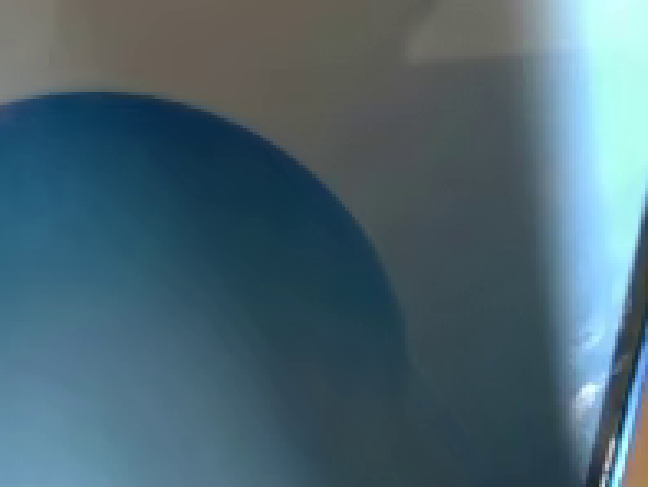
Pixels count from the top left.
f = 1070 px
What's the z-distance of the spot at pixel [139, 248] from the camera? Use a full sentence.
The spot at pixel [139, 248] sits 74 mm from the camera.
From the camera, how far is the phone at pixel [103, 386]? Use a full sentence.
The phone at pixel [103, 386] lies at roughly 76 mm from the camera.
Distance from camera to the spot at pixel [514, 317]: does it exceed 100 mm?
no
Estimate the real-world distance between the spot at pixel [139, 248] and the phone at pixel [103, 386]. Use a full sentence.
distance from the spot at pixel [139, 248] to the phone at pixel [103, 386] is roughly 11 mm
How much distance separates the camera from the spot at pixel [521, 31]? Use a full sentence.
Along the camera's viewing axis, the spot at pixel [521, 31] is 74 mm out.
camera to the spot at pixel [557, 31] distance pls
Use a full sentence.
The picture puts the spot at pixel [557, 31] at a depth of 74 mm.
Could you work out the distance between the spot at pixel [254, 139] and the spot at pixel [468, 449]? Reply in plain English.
Straight-line distance, the spot at pixel [254, 139] to the spot at pixel [468, 449]: 28 mm.
